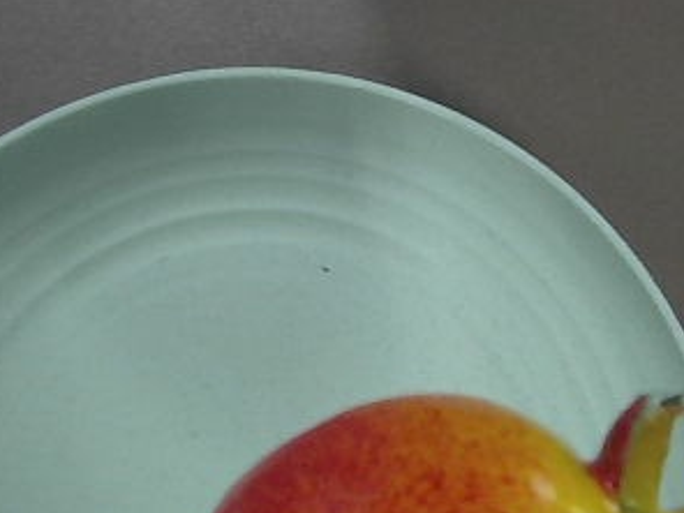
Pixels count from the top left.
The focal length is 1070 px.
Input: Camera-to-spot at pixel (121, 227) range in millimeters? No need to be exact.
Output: 272mm.
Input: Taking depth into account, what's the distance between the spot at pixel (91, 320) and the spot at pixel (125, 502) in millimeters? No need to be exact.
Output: 46mm.
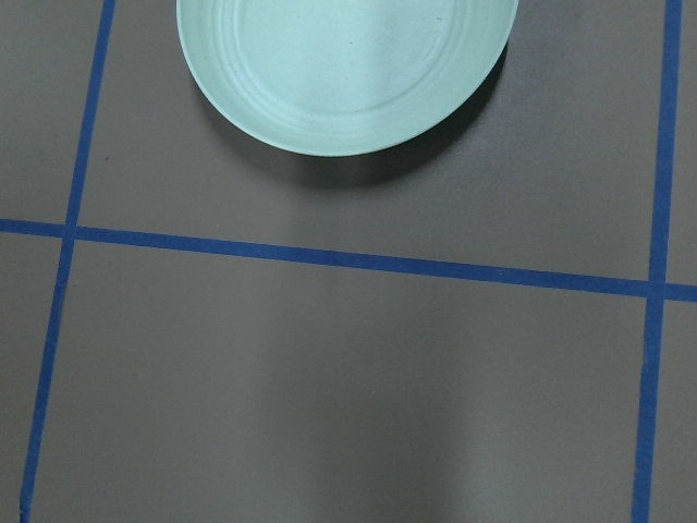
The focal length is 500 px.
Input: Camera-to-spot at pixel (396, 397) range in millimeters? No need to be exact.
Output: 330mm.
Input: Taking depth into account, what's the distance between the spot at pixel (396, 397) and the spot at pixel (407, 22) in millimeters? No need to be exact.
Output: 254mm.
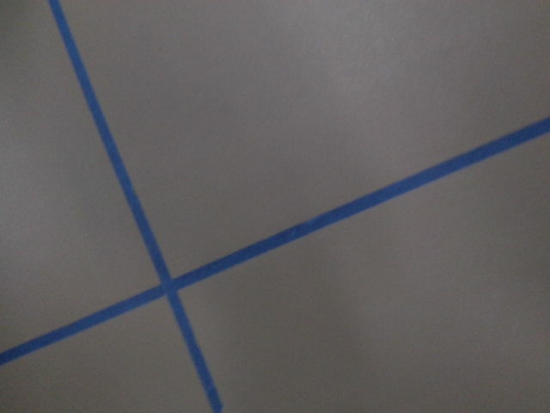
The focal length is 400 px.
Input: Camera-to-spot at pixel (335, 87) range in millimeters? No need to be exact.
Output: 293mm.
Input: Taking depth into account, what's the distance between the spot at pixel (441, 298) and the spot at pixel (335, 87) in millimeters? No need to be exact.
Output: 167mm.
